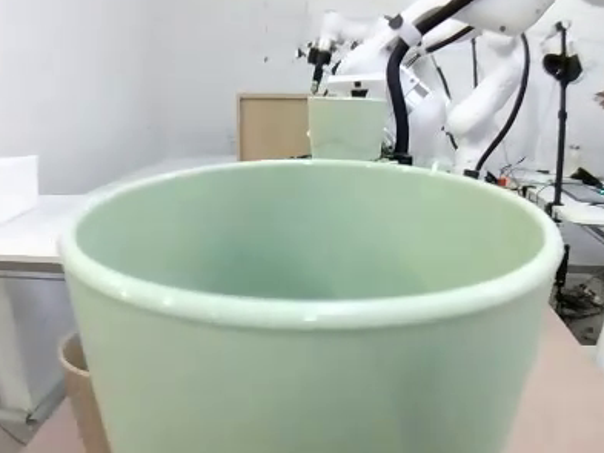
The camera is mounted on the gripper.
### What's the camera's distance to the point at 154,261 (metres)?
0.10

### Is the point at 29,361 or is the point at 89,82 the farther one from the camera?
point at 89,82

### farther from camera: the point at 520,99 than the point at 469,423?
yep

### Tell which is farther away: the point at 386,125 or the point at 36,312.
point at 36,312

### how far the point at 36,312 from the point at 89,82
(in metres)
1.16

